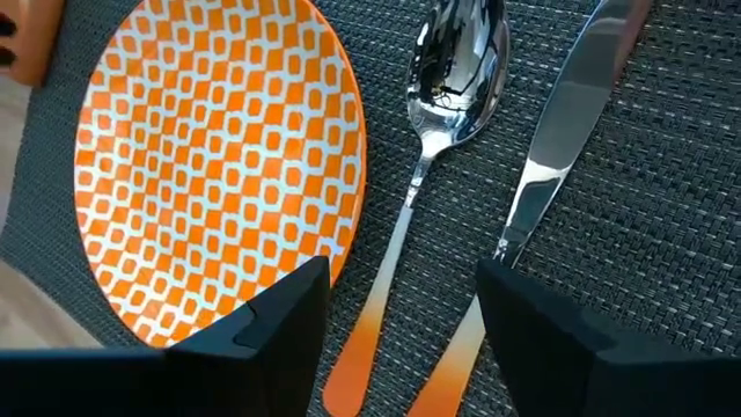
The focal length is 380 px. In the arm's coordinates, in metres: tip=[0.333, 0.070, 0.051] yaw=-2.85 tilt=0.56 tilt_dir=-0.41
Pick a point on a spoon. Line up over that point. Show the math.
Spoon: pixel (427, 152)
Spot straight below the gripper: (455, 253)
Error right in the image ~ -0.010 m
Error up in the image ~ 0.043 m
Image right, in the arm's axes = (cos(yaw), sin(yaw)) = (cos(-2.85), sin(-2.85)) = (-0.958, -0.287)
Image up, in the arm's axes = (-sin(yaw), cos(yaw)) = (0.287, -0.958)
Move = error right * image right + error up * image up = -0.010 * (-0.958, -0.287) + 0.043 * (0.287, -0.958) = (0.022, -0.038) m
New position = tip + move = (0.333, 0.070) + (0.022, -0.038) = (0.355, 0.032) m
Distance to move = sqrt(0.022**2 + (-0.038)**2) = 0.044 m
Already lined up (within 0.02 m)? 0.044 >= 0.02, so no
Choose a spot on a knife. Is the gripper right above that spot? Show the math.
Knife: pixel (544, 162)
Spot straight below the gripper: (455, 253)
Error right in the image ~ 0.035 m
Error up in the image ~ 0.037 m
Image right, in the arm's axes = (cos(yaw), sin(yaw)) = (cos(-2.85), sin(-2.85)) = (-0.958, -0.287)
Image up, in the arm's axes = (-sin(yaw), cos(yaw)) = (0.287, -0.958)
Move = error right * image right + error up * image up = 0.035 * (-0.958, -0.287) + 0.037 * (0.287, -0.958) = (-0.023, -0.045) m
New position = tip + move = (0.333, 0.070) + (-0.023, -0.045) = (0.310, 0.025) m
Distance to move = sqrt((-0.023)**2 + (-0.045)**2) = 0.051 m
Lined up (within 0.02 m)? 0.051 >= 0.02, so no
